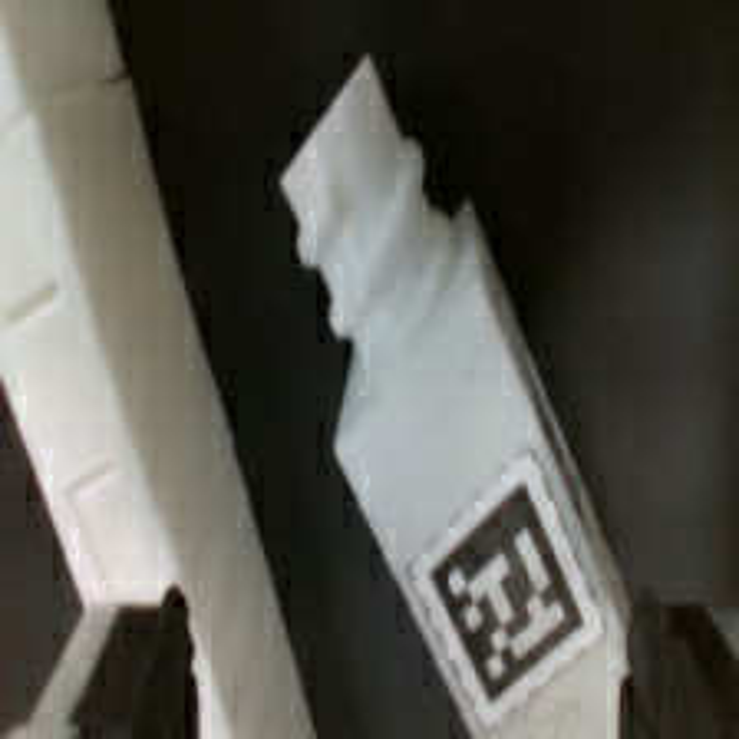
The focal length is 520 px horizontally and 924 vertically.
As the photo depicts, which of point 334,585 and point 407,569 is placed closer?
point 407,569

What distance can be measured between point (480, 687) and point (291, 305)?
0.06 metres

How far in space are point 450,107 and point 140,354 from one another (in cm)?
6.7

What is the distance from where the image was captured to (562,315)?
11.2cm

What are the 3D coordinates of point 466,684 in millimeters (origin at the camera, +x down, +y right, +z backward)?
(34, 18, -99)

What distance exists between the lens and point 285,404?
0.405ft

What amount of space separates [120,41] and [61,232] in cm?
3.2

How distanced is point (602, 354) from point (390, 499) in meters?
0.05

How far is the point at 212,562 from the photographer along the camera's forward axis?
113 millimetres

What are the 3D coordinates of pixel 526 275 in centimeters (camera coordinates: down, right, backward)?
(-1.1, 3.2, -11.1)

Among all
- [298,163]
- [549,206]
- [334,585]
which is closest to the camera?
[298,163]

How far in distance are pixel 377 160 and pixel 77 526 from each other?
70mm

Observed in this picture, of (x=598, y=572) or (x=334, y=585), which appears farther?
(x=334, y=585)

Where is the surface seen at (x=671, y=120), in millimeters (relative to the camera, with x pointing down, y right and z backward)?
(-27, 58, -102)

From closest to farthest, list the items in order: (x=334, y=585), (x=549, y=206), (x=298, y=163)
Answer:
1. (x=298, y=163)
2. (x=549, y=206)
3. (x=334, y=585)

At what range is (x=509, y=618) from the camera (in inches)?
3.74

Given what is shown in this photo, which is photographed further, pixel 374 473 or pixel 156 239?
pixel 156 239

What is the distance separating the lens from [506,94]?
10.4 cm

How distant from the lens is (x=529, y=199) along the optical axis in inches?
4.24

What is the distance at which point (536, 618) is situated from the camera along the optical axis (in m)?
0.09

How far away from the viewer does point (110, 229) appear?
0.10 m

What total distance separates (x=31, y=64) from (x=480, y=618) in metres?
0.10

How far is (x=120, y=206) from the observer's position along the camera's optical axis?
0.10m
